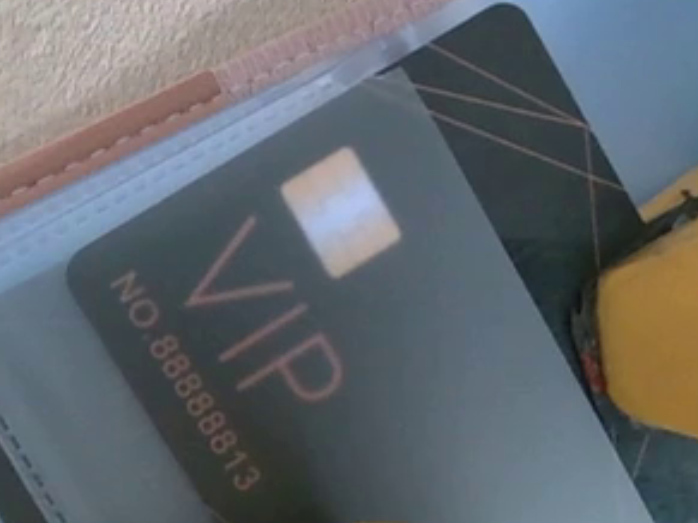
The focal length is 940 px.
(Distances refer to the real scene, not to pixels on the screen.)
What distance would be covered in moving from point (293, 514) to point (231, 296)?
0.023 metres

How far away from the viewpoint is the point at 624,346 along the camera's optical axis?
9.7 cm

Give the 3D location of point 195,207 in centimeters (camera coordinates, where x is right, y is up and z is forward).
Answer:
(-1.5, 0.5, 9.2)

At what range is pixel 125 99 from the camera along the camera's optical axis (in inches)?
4.00

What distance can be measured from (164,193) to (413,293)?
2.8 cm

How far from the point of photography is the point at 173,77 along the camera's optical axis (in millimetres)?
104

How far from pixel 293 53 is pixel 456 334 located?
0.039 meters

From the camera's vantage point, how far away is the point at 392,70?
99 millimetres

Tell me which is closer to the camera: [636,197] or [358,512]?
[358,512]

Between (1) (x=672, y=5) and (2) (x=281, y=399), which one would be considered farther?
(1) (x=672, y=5)

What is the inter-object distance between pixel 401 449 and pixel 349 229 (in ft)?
0.077

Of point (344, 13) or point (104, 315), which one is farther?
point (344, 13)

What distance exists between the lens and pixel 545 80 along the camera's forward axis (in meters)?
0.105

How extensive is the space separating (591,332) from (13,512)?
6.2 centimetres

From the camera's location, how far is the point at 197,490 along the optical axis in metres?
0.092

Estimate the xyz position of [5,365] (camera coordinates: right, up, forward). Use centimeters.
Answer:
(-3.2, -1.0, 8.7)

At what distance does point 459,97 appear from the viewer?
10.1cm

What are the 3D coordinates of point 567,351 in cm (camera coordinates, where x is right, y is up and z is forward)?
(2.4, -1.0, 10.4)

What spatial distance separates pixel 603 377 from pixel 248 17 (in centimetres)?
5.7

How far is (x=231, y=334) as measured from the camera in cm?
9.3

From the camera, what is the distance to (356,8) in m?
0.115
